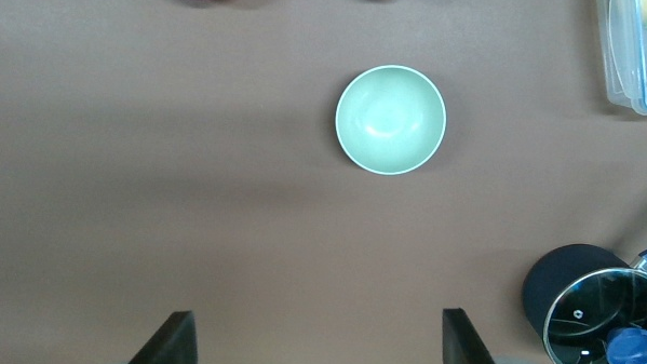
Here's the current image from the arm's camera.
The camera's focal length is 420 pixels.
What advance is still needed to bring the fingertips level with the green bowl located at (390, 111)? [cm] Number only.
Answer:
40.0
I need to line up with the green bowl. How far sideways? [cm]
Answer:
right by 7.0
